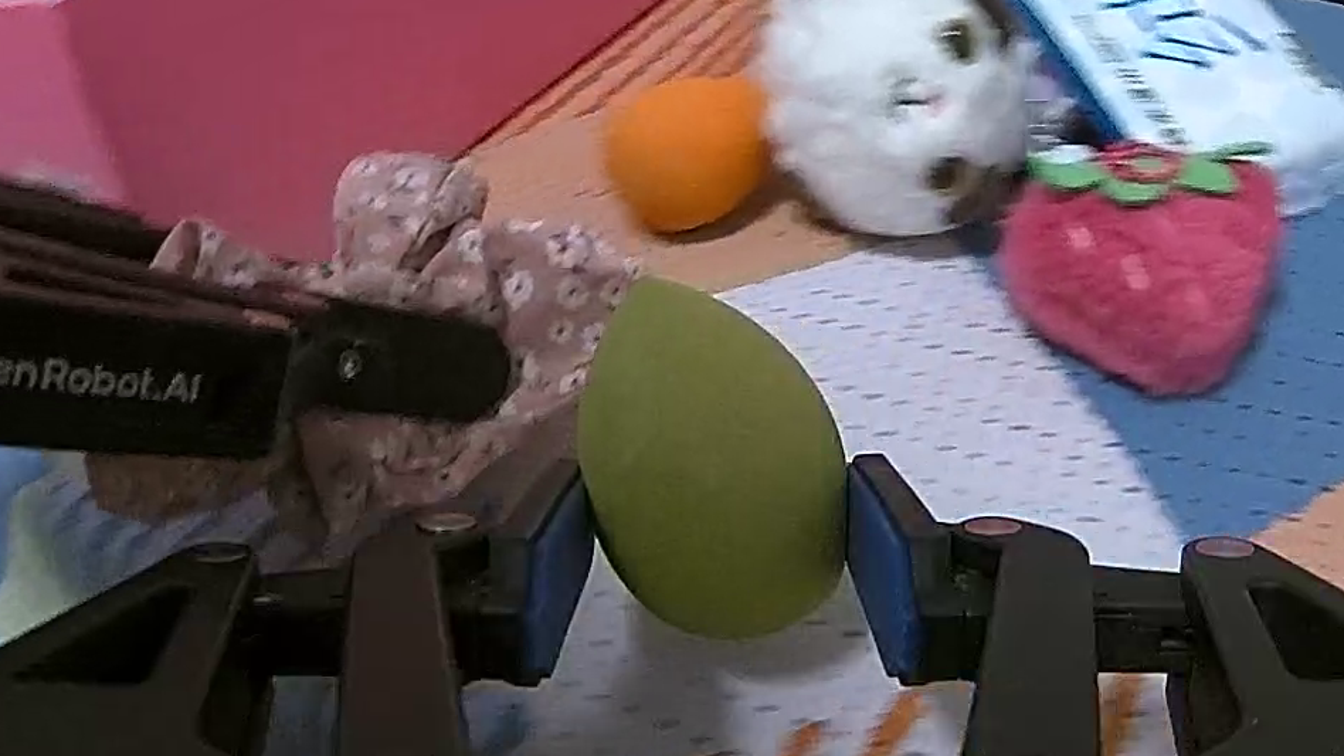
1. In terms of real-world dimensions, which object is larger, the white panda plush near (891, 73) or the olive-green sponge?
white panda plush
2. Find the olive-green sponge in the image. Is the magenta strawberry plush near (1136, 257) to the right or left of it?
right
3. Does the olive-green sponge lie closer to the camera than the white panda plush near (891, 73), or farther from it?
closer
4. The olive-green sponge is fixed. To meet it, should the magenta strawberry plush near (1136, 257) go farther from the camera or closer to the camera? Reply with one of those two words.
closer
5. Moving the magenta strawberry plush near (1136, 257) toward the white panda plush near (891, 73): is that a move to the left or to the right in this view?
left
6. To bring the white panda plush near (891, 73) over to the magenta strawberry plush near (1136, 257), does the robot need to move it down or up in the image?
down
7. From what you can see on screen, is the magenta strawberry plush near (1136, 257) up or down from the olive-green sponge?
up
